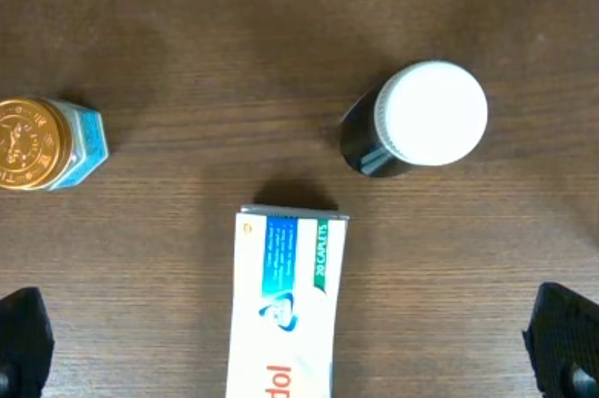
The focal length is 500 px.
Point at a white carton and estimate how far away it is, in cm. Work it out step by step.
Position in the image: (287, 238)
Edges: (234, 308), (335, 314)
Size in pixels = √((335 − 234)² + (314 − 308)²) = 101 px
Real size ≈ 4.5 cm
Distance = focal length × real size ÷ size in pixels = 500 × 4.5 ÷ 101 = 22.3 cm
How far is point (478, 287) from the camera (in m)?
0.25
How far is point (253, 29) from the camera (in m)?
0.25
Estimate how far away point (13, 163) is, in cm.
20.7
